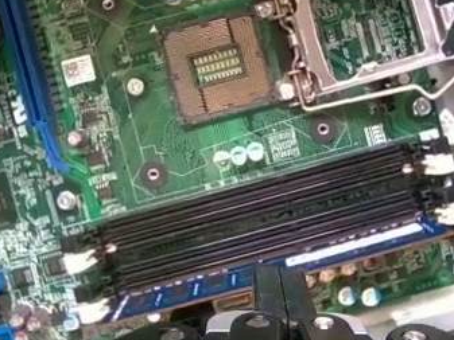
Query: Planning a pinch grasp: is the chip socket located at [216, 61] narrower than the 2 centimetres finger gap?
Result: no
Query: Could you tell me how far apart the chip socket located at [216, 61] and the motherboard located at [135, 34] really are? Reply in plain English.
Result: It's about 3.6 centimetres.
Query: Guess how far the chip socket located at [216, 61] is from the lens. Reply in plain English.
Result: 22.5 centimetres from the camera.
